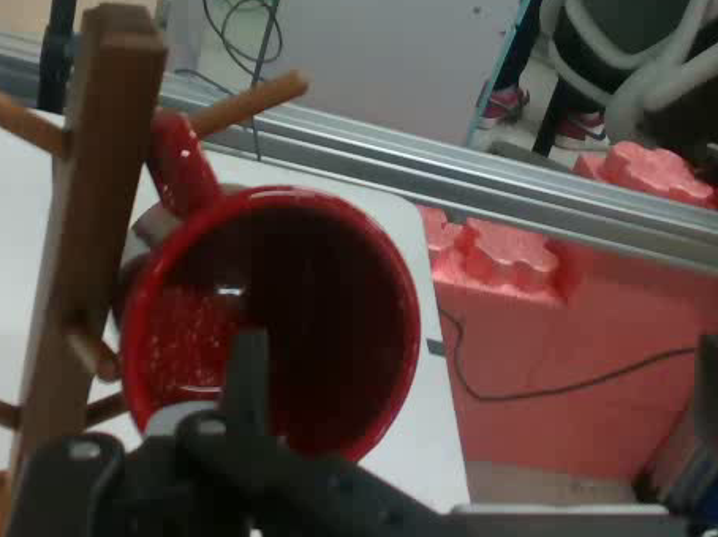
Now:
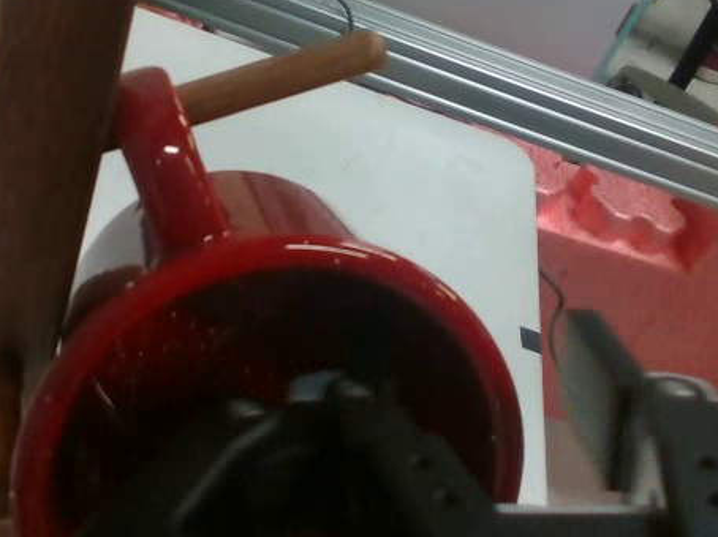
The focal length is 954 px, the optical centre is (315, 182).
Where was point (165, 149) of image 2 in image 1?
[182, 153]
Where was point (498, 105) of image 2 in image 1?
[385, 173]
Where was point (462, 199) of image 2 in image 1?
hidden
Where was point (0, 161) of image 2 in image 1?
[84, 171]
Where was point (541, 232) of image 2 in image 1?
[438, 285]
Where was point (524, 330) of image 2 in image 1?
[429, 341]
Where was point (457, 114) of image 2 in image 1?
[352, 185]
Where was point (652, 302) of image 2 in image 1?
[542, 336]
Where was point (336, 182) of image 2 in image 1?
hidden
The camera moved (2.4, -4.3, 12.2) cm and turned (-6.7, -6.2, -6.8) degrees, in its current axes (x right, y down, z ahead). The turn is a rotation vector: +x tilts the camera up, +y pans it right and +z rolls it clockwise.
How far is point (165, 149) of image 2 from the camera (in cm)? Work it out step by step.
Match in image 1: (182, 153)
Lens distortion: small
With the camera's turn undone = (182, 153) rotated by (6.7, 6.2, 6.8) degrees = (296, 32)
Shift in x = 296 - 165 = 131 px
Pixels from centre = 296 - 315 = -19 px
Depth = (focal length · move right - pixels from centre · move ahead) / shift = (954 · 2.4 - (-19) · 12.2) / 131 = (2289.6 - (-231.8)) / 131 = 2521.4 / 131 = 19.2 cm
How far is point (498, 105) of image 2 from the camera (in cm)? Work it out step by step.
Match in image 1: (385, 173)
Lens distortion: small
With the camera's turn undone = (385, 173) rotated by (6.7, 6.2, 6.8) degrees = (498, 75)
Shift in y = 75 - 105 = -30 px
Pixels from centre = 75 - 182 = -107 px
Depth = (focal length · move down - pixels from centre · move ahead) / shift = (954 · (-4.3) - (-107) · 12.2) / (-30) = (-4102.2 - (-1305.4)) / (-30) = -2796.8 / (-30) = 93.2 cm
